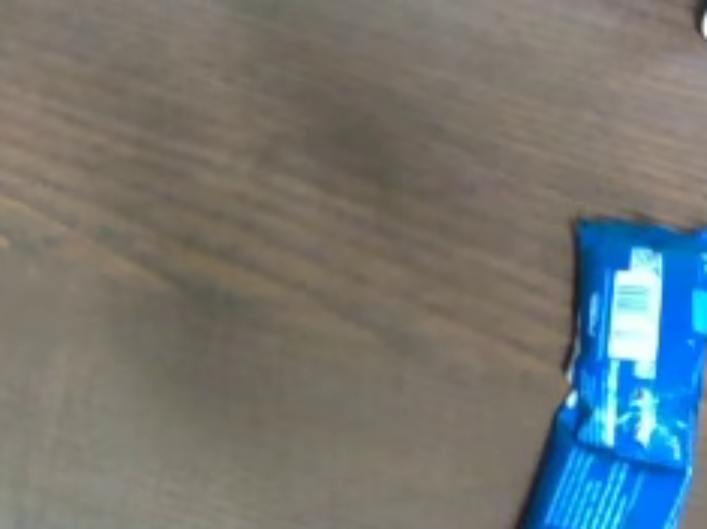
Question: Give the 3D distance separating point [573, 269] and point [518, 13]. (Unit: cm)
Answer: 12.7cm.

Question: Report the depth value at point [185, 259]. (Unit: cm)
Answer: 41.9cm.

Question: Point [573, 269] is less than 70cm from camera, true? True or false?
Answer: True.

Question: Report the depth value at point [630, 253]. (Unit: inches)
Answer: 17.1in.

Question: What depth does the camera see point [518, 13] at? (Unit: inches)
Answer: 19.5in.

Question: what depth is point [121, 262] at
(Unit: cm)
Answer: 41.2cm.

